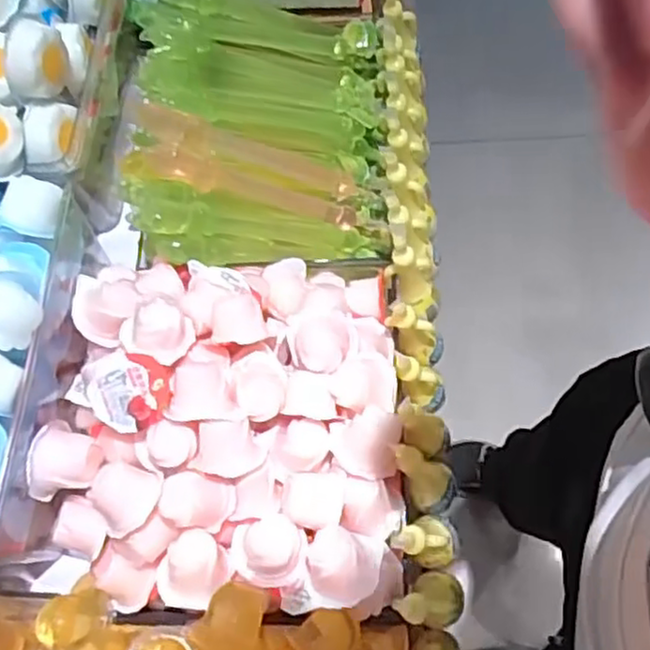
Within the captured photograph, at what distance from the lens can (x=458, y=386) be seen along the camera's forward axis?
61.69 inches

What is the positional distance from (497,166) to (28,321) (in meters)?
1.480

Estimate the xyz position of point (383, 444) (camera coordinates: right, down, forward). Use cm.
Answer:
(4.6, 9.3, 56.2)

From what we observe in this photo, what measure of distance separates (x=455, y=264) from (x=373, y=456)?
1.136 m

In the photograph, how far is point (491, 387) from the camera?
5.163ft

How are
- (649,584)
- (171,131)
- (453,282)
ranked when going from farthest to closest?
(453,282), (171,131), (649,584)

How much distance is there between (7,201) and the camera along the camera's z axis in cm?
57.0

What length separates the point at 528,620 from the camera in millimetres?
1404

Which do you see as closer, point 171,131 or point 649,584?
point 649,584

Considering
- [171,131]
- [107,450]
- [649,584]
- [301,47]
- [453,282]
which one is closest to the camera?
[649,584]

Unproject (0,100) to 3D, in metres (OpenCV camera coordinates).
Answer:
(-0.262, -0.181, 0.567)

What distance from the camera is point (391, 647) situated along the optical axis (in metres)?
0.545

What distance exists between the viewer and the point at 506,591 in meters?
1.434

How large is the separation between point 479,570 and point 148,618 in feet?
3.387

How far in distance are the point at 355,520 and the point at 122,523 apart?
176 mm

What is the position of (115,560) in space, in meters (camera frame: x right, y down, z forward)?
(-0.163, 0.183, 0.571)

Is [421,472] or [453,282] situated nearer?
[421,472]

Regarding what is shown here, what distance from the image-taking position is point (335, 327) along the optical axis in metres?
0.584

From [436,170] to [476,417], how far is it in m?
0.639

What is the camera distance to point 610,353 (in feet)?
5.121

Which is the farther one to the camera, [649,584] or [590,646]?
[590,646]

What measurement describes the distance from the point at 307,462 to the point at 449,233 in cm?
118.8

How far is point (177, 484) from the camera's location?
1.783 feet
